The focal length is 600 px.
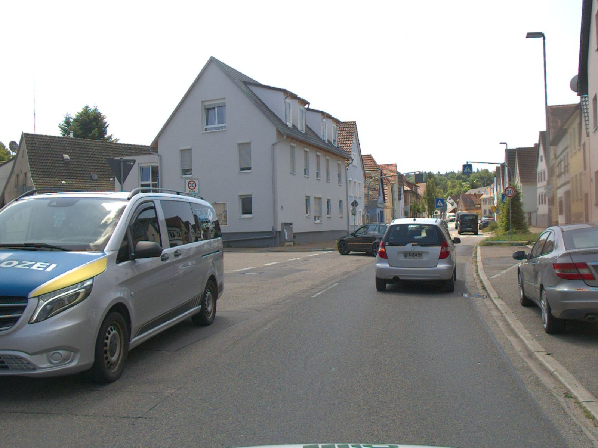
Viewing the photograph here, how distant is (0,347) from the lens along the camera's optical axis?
5768mm

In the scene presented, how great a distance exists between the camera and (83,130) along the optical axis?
74961 millimetres

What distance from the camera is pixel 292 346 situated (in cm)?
752

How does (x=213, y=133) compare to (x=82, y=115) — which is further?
(x=82, y=115)

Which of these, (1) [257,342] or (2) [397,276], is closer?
(1) [257,342]

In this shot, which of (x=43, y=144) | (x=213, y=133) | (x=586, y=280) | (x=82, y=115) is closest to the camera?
(x=586, y=280)

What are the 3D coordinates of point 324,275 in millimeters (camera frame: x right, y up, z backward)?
(751, -1416, -17267)

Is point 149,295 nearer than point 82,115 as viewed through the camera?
Yes

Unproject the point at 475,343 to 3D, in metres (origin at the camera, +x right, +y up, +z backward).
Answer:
(2.26, -1.46, -7.67)

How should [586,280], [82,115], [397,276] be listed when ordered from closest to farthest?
[586,280] < [397,276] < [82,115]

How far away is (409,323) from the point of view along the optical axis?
30.2 feet

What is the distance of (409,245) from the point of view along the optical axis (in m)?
13.0

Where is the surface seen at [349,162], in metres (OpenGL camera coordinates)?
(4.36, 5.09, -52.04)

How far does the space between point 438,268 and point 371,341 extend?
5439mm

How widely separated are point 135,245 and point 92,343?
3.95 ft

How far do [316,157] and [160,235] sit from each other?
119ft

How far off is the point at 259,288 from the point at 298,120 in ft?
90.5

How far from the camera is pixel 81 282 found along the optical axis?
19.3 feet

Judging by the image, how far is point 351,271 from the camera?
18.6 metres

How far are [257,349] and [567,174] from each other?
40.7 metres

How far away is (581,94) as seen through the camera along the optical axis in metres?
26.8

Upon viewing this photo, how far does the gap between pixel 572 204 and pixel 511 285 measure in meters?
30.0

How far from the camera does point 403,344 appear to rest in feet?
25.1
